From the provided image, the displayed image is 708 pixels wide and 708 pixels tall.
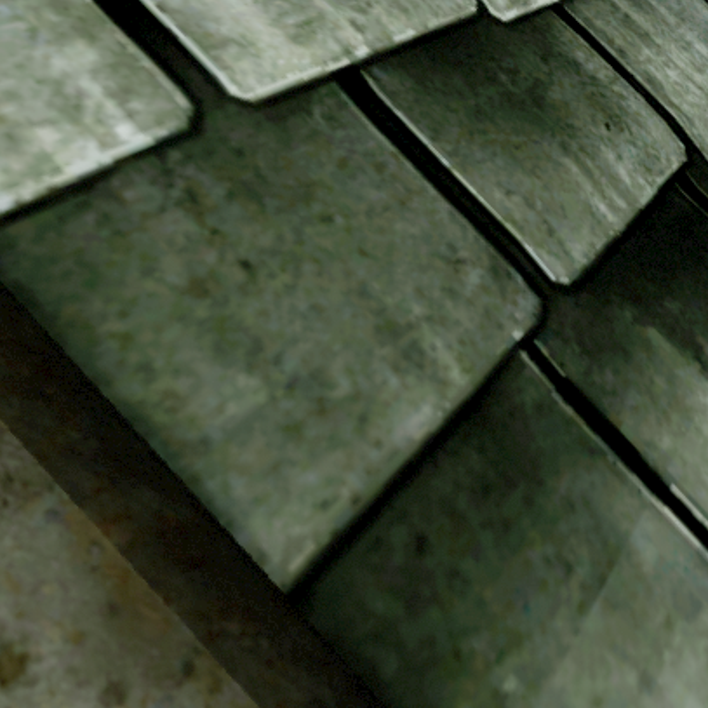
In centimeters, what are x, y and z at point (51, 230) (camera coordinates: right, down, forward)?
(-35, -14, 68)

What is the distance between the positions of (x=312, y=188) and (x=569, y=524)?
614mm

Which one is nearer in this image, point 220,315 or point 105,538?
point 105,538

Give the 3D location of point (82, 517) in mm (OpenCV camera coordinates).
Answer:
(-211, 129, 457)

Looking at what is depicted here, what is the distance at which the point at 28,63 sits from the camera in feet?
2.49

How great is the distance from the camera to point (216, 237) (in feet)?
2.49

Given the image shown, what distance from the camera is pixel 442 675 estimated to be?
0.63m

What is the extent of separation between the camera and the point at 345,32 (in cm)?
99

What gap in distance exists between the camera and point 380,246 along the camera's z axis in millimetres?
836

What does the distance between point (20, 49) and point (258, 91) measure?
305 mm

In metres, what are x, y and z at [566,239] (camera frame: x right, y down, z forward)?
(0.39, -0.21, 0.99)

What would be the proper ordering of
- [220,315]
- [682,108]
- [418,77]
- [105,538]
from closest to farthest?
[105,538] → [220,315] → [418,77] → [682,108]

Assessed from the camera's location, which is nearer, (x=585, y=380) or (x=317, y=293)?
(x=317, y=293)

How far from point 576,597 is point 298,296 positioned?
1.80 feet

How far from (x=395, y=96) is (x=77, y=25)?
1.60ft

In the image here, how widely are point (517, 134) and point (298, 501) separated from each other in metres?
0.81

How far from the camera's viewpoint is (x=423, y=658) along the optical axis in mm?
627

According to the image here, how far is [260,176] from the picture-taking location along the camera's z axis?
822 mm

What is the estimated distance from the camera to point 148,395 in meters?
0.64

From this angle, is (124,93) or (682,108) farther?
(682,108)

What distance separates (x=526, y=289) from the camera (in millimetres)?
900

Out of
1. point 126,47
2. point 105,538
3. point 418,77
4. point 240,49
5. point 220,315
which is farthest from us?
point 418,77

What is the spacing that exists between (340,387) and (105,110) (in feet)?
1.56
